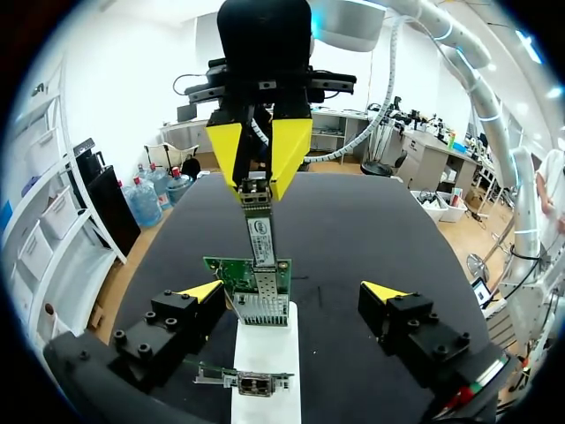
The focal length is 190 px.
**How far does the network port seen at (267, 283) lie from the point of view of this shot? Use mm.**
137

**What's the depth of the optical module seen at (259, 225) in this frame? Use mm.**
103

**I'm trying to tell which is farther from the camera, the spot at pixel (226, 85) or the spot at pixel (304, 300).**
spot at pixel (304, 300)

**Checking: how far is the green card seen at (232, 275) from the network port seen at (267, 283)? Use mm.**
28

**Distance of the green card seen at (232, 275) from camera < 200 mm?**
Yes

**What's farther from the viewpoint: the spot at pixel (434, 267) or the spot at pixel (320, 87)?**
spot at pixel (434, 267)

